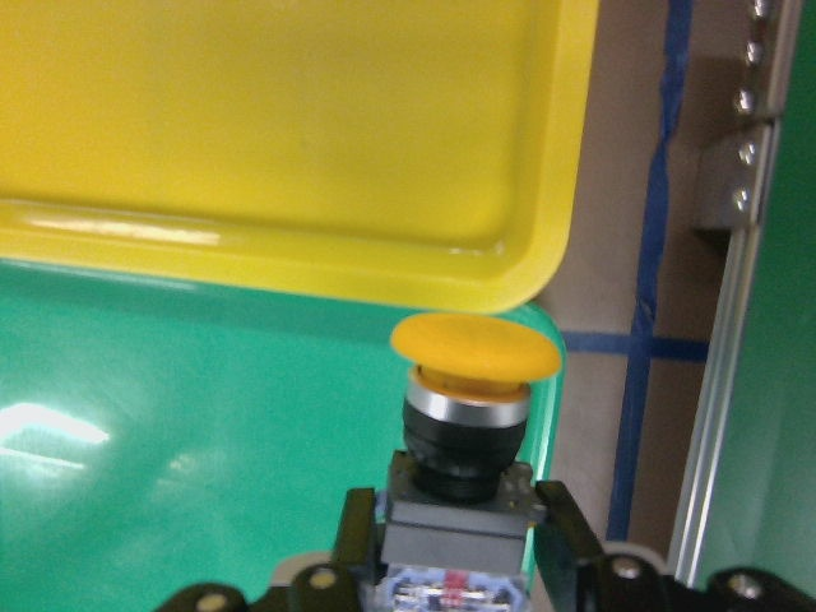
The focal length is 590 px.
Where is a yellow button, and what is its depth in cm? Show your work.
Pixel: (472, 347)
Opposite edges: (391, 344), (559, 353)
Span in pixels = sqrt((559 - 391)^2 + (353 - 344)^2) = 168 px
True span ≈ 4.2 cm
Distance = focal length * true span / span in pixels = 590 * 4.2 / 168 = 14.8 cm
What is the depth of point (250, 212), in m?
0.287
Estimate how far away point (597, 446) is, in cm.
28.3
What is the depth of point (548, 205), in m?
0.239
